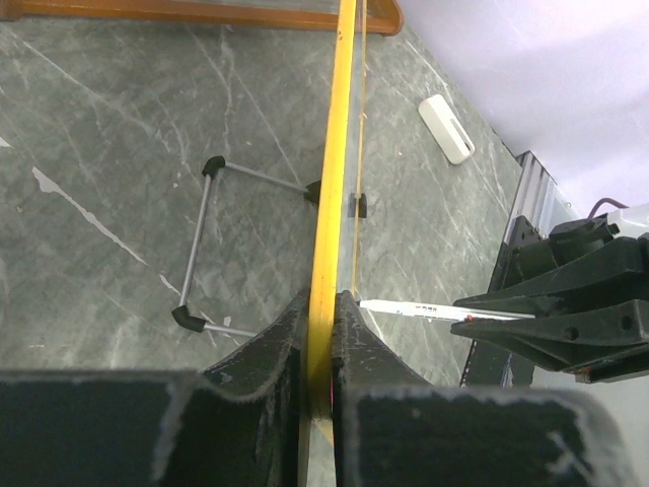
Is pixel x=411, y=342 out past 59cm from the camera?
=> no
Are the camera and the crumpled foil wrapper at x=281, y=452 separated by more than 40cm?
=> I can't spot any crumpled foil wrapper.
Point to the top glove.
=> I can't spot any top glove.
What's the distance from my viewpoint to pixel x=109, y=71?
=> It's about 36.8cm away.
